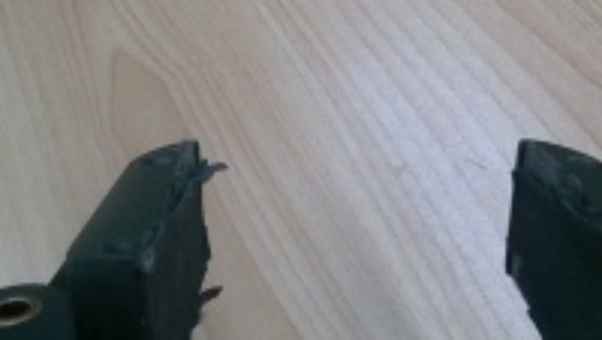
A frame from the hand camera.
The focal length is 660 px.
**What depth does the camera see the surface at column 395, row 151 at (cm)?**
about 19.6 cm

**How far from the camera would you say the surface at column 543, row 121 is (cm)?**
about 19.2 cm

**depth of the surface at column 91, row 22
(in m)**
about 0.242 m

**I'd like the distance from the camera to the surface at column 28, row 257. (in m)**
about 0.204 m

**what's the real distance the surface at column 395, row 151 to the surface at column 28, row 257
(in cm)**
about 11.8 cm

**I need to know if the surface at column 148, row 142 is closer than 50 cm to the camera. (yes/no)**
yes

